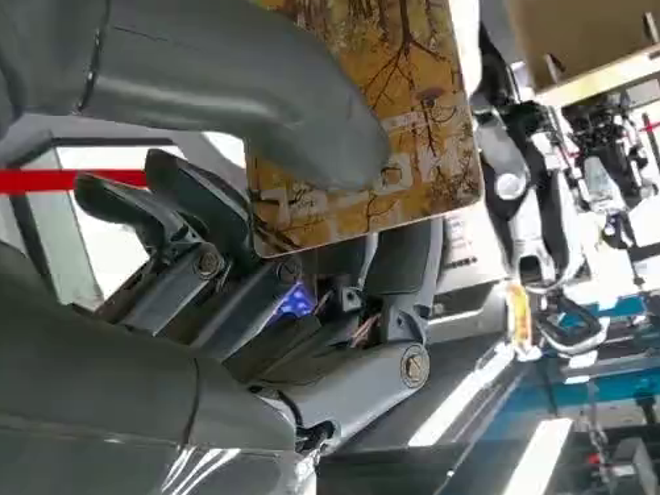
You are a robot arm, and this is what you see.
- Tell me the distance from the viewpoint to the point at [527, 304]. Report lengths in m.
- 2.010 meters
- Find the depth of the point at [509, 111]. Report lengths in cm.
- 197.0 centimeters
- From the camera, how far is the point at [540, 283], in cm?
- 177.4 centimeters
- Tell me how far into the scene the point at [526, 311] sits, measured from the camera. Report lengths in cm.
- 201.6 centimeters
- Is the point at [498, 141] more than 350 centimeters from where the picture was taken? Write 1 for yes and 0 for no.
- 0
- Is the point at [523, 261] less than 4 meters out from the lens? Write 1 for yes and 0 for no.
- 1
